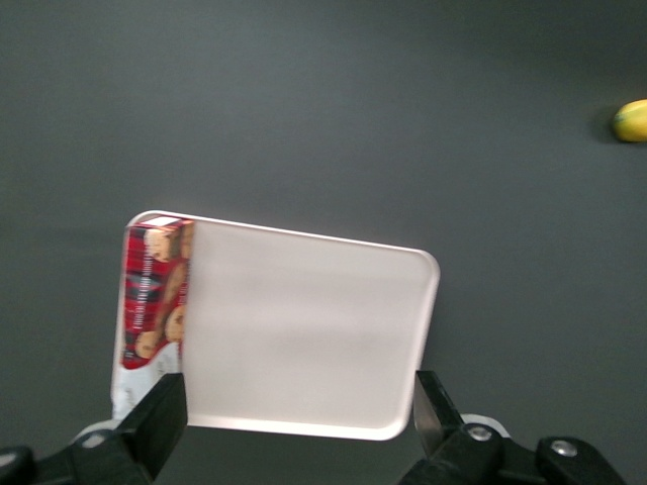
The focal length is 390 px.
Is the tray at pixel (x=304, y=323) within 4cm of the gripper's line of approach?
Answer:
No.
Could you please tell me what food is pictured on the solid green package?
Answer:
The package is actually red and white with a dark plaid pattern rather than solid green, and it pictures cookies.
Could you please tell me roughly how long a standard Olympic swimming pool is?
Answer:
A standard Olympic swimming pool is 50 metres long.
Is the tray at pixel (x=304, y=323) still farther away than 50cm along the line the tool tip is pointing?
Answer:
No.
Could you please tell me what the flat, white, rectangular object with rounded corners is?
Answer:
A tray
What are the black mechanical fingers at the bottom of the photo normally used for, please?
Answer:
Gripping and picking up objects
